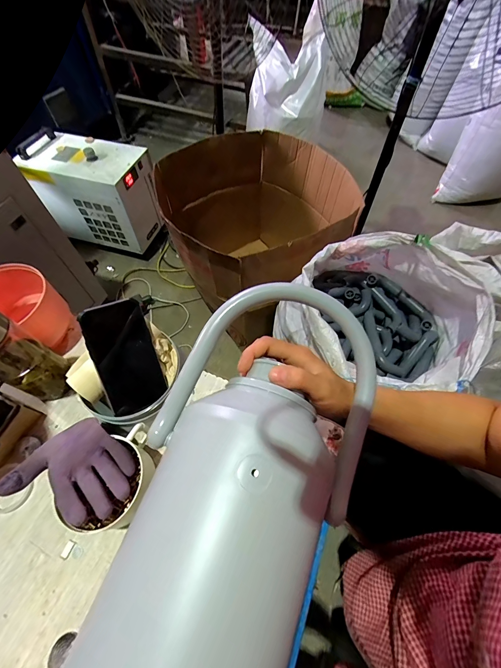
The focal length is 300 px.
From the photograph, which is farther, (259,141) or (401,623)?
(259,141)

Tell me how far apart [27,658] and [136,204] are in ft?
4.772

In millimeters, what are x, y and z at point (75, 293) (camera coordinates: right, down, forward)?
(-679, -161, 1175)

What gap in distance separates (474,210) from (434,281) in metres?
1.476

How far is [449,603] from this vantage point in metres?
0.397

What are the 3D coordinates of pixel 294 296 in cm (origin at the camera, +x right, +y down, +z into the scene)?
(4.6, -3.9, 30.8)

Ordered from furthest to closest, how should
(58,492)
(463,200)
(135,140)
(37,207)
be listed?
(135,140), (463,200), (37,207), (58,492)

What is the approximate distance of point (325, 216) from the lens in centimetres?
120.6

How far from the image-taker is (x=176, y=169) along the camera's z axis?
3.789 feet

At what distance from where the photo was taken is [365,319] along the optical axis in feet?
2.530

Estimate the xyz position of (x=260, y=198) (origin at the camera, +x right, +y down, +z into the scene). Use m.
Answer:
(0.049, -0.653, 1.416)

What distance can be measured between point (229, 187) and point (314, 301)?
126.1 cm

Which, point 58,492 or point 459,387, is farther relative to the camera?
point 459,387

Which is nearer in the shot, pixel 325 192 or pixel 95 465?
pixel 95 465

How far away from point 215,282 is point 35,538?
70.8 cm

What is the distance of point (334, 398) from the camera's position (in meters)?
0.304

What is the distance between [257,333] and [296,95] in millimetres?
1256

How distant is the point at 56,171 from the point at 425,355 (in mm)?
1521

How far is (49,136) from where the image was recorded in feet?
4.424

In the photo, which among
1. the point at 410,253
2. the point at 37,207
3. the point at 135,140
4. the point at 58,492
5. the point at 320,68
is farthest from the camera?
the point at 135,140

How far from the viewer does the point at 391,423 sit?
0.350 m

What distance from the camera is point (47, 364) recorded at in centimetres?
46.7

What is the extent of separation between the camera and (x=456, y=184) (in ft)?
5.099
